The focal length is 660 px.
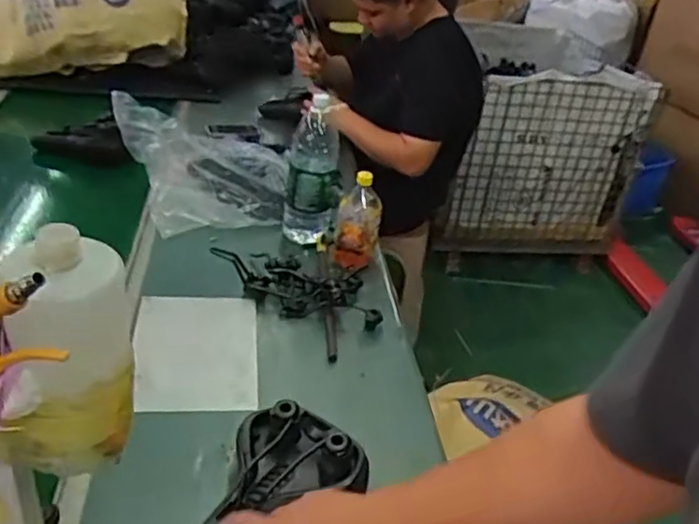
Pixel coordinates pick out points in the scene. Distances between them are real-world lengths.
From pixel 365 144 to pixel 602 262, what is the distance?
1.40m

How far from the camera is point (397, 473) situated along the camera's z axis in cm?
108.7

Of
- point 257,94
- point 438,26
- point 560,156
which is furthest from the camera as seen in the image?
point 560,156

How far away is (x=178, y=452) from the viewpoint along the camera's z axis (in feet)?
3.02

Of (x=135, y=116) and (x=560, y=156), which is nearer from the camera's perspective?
(x=135, y=116)

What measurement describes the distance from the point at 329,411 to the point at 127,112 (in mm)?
867

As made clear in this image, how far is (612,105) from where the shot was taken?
2.39 meters

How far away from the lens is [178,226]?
1.43 m

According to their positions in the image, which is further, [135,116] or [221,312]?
[135,116]

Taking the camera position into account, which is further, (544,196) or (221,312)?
(544,196)

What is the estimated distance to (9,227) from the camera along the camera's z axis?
1.44 metres

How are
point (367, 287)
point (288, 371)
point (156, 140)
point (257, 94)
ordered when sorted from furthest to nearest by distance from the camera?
point (257, 94) > point (156, 140) > point (367, 287) > point (288, 371)

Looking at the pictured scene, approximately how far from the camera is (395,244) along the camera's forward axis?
2029 millimetres

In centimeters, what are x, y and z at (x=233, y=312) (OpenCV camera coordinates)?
(-21.1, 9.1, 120.0)

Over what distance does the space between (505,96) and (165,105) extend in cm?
116.6

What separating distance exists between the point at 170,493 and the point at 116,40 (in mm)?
2076

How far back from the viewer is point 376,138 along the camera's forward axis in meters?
1.75

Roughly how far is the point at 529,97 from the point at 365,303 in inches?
54.82

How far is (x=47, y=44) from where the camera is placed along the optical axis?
85.07 inches

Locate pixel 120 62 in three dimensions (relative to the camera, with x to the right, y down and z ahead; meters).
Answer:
(-0.791, -0.689, 2.274)

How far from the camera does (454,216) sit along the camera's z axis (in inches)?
100.65

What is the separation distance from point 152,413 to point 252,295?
1.081 feet

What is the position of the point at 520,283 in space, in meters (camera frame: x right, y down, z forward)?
(0.696, 0.086, 2.680)
